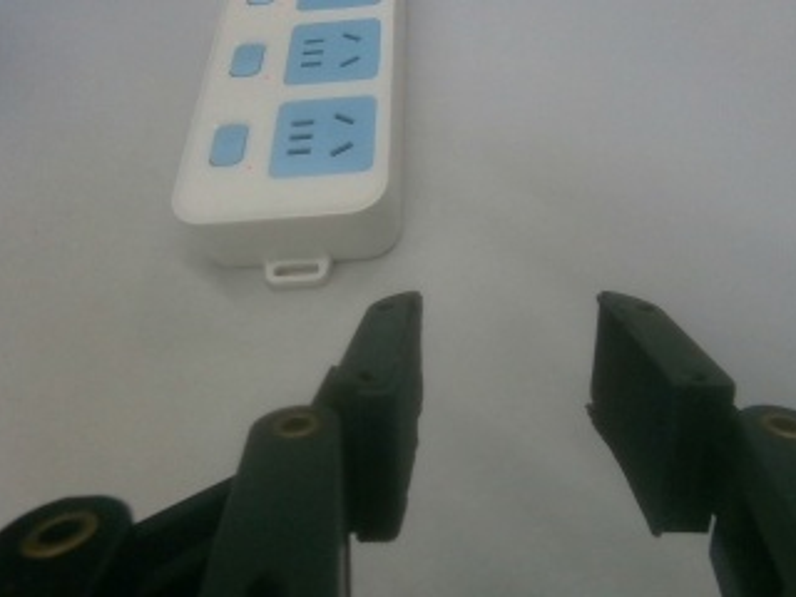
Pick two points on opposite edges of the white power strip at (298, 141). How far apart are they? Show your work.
Actual size ≈ 7.4 cm
Edge pixels: (186, 139), (398, 144)
Size in the image = √((398 − 186)² + (144 − 139)²) = 212 px
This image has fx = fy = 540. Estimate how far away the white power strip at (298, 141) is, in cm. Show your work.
Distance from the camera = focal length × actual size / size in the image = 540 × 7.4 / 212 = 18.8 cm
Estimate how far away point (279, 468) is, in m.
0.06
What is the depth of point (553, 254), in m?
0.19
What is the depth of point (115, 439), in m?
0.17
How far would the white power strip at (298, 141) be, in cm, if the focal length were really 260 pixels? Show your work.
Distance from the camera = focal length × actual size / size in the image = 260 × 7.4 / 212 = 9.1 cm
